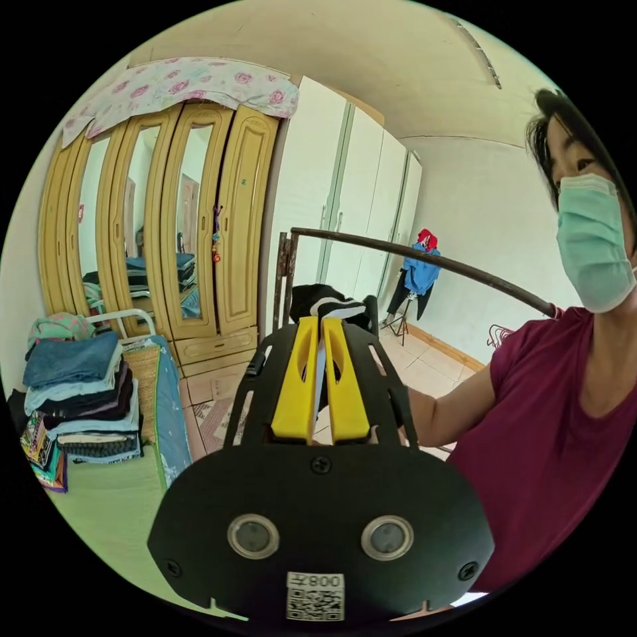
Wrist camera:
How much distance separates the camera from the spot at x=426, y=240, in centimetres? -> 218.9
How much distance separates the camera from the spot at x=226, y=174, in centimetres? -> 95.4
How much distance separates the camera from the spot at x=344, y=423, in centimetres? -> 6.4
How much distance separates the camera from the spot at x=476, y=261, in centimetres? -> 199.3
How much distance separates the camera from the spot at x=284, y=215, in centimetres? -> 131.2
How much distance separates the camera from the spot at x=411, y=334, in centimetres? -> 314.6
